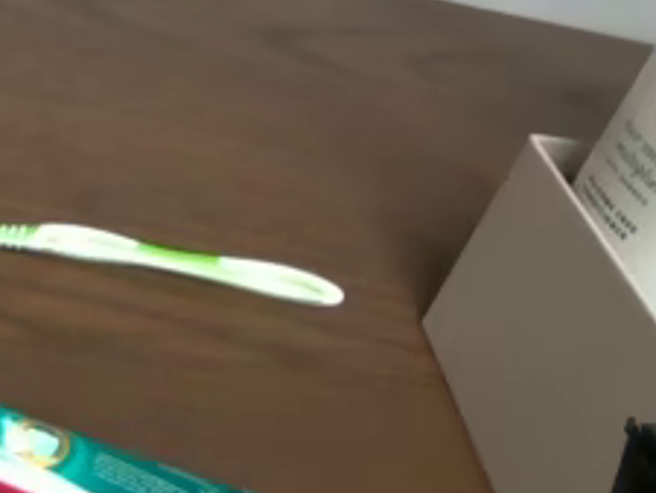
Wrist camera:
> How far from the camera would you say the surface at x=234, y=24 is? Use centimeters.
52.6
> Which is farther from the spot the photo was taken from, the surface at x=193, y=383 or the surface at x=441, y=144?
surface at x=441, y=144
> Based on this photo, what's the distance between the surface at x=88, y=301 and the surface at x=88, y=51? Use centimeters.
17.4
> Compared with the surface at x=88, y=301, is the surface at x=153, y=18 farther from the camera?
yes
